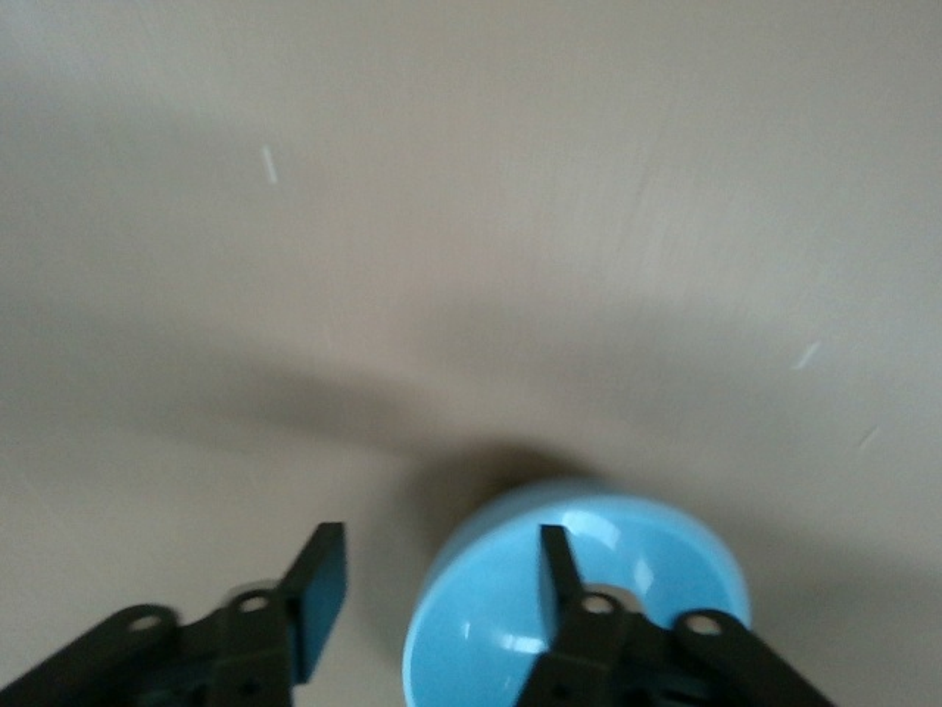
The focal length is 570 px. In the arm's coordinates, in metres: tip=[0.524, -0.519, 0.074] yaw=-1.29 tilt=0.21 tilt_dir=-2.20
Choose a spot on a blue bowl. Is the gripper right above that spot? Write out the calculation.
Blue bowl: at (641, 553)
Spot straight below the gripper: (426, 465)
Gap right in the image ≈ 0.084 m
Gap up in the image ≈ -0.035 m
Image right, in the arm's axes = (cos(yaw), sin(yaw)) = (cos(-1.29), sin(-1.29)) = (0.277, -0.961)
Image up, in the arm's axes = (-sin(yaw), cos(yaw)) = (0.961, 0.277)
Move = gap right · image right + gap up · image up = 0.084 · (0.277, -0.961) + (-0.035) · (0.961, 0.277) = (-0.010, -0.090) m
New position = tip + move = (0.524, -0.519) + (-0.010, -0.090) = (0.514, -0.609) m
Distance to move = √((-0.010)² + (-0.090)²) = 0.091 m
Lined up (within 0.02 m)? 0.091 ≥ 0.02, so no
